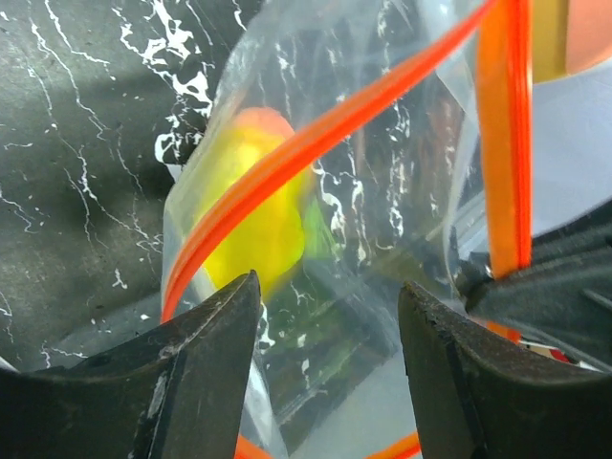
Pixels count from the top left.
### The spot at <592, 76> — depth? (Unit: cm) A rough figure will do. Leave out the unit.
56

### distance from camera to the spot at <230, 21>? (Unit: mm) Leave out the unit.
324

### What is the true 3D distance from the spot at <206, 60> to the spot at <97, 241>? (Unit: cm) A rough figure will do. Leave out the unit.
15

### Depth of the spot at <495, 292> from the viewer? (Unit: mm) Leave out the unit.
125

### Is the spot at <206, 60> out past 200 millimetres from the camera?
yes

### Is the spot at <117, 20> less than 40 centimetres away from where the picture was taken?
yes

